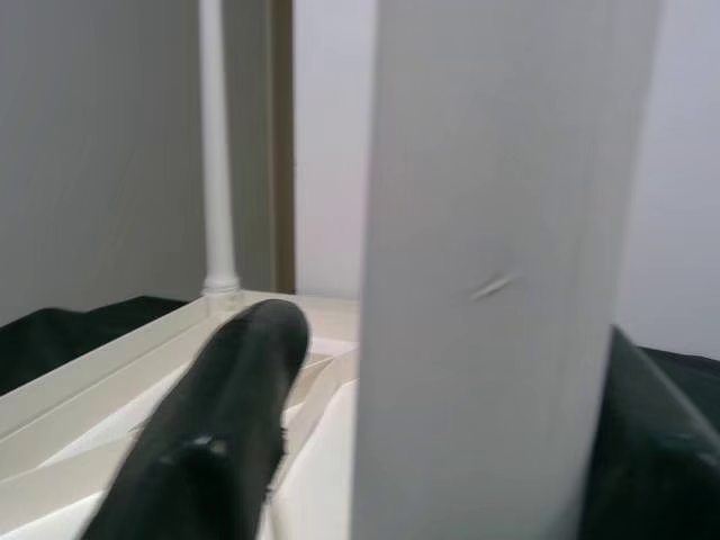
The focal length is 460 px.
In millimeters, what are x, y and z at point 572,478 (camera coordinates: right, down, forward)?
(29, 30, 62)

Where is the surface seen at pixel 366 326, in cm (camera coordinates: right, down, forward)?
(0.1, 0.9, 6.3)

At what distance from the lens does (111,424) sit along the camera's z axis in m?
0.398

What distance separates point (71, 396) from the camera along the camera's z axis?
392 mm

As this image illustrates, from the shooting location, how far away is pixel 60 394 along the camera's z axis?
1.267 ft

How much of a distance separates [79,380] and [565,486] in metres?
0.450

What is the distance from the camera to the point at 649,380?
63mm

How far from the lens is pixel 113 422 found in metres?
0.401

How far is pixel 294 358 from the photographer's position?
0.087m

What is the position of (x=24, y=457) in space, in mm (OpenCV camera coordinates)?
(-250, 143, 337)

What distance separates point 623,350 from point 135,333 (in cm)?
51.3

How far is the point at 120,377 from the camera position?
1.434 feet

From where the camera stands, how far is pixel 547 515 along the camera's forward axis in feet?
0.203

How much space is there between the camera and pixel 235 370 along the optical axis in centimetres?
6.9

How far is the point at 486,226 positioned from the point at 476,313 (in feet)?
0.037
